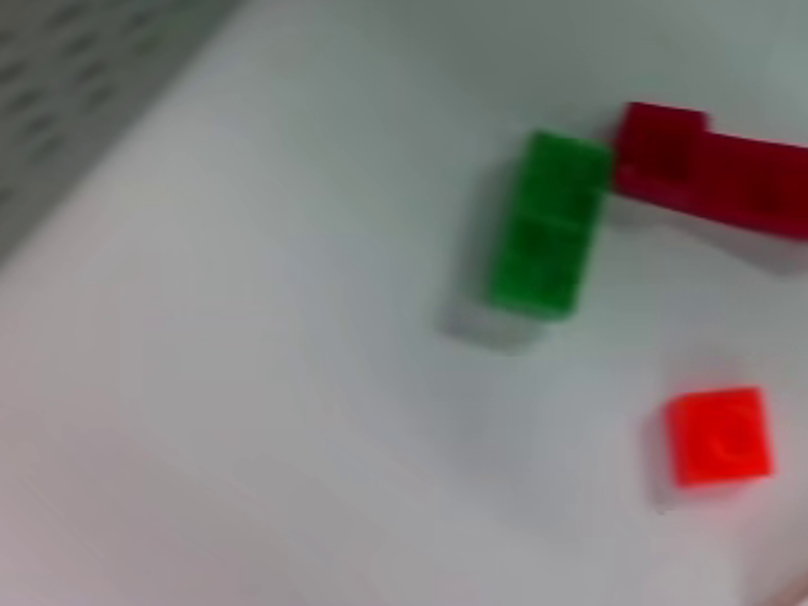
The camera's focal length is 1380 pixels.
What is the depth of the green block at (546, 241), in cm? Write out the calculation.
Actual size ≈ 3.3 cm
Opposite edges: (527, 315), (574, 139)
Apparent size = √((574 − 527)² + (315 − 139)²) = 182 px
Depth = focal length × actual size ÷ apparent size = 1380 × 3.3 ÷ 182 = 25.0 cm
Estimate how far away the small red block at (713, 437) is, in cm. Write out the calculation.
Actual size ≈ 1.7 cm
Opposite edges: (671, 444), (765, 430)
Apparent size = √((765 − 671)² + (444 − 430)²) = 95 px
Depth = focal length × actual size ÷ apparent size = 1380 × 1.7 ÷ 95 = 24.7 cm
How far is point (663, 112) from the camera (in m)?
0.257
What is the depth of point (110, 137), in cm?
22.9
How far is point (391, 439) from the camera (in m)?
0.239
